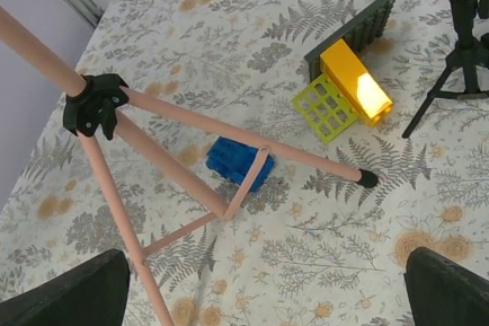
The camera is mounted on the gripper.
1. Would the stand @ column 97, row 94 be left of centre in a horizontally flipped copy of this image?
no
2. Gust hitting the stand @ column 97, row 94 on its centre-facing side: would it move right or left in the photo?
left
